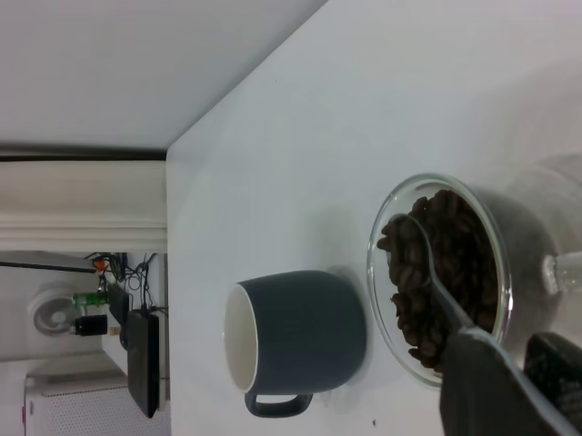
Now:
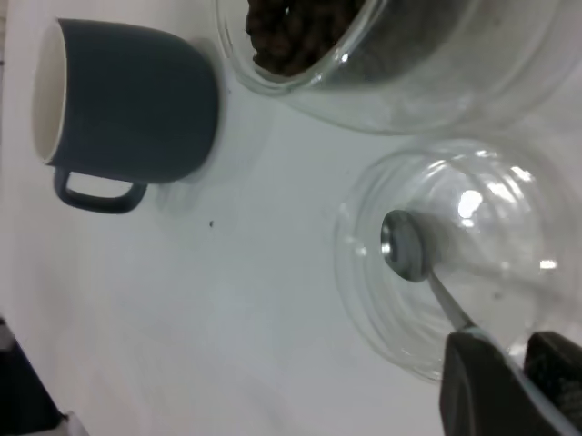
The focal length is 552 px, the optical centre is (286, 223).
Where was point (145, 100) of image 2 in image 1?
[312, 336]
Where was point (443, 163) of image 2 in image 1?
hidden
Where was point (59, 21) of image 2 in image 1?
[241, 283]
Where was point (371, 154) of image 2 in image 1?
hidden
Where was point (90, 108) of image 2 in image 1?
[275, 352]
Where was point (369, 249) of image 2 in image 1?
out of view
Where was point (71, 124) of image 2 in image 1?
[263, 366]
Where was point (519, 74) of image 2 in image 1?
out of view
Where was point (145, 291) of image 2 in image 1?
out of view
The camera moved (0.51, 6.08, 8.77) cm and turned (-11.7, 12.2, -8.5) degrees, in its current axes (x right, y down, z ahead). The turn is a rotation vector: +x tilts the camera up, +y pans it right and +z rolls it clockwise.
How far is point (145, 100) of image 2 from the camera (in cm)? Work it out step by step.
In image 1: (312, 336)
Lens distortion: small
With the camera's turn undone = (312, 336) rotated by (11.7, -12.2, 8.5) degrees = (186, 216)
Disparity in y = 216 - 100 = 116 px
Pixels from centre = 216 - 223 = -7 px
Depth = (focal length * move down - pixels from centre * move ahead) / disparity = (552 * 6.08 - (-7) * 8.77) / 116 = (3356.16 - (-61.39)) / 116 = 3417.55 / 116 = 29.5 cm
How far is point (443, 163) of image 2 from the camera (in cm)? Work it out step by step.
In image 1: hidden, so can't triangulate
Depth ~ 20.5 cm
